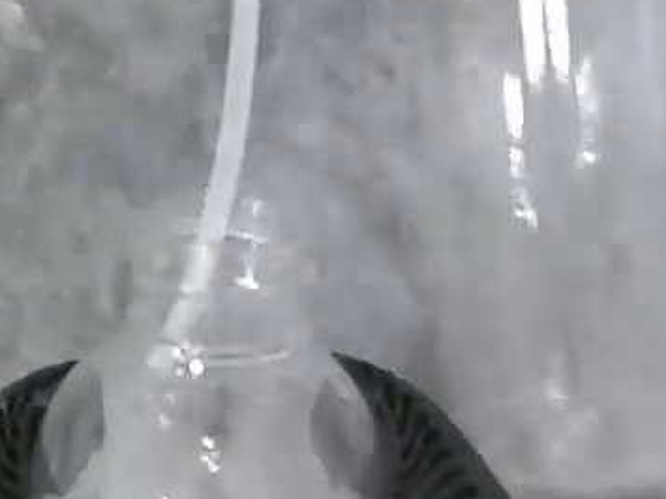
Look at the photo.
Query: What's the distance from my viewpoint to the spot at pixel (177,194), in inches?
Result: 5.9
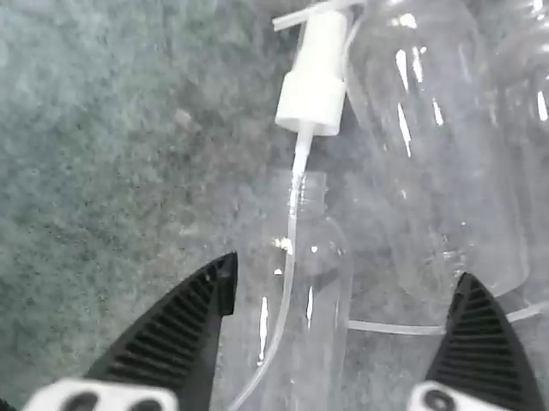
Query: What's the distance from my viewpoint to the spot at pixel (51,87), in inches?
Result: 5.7
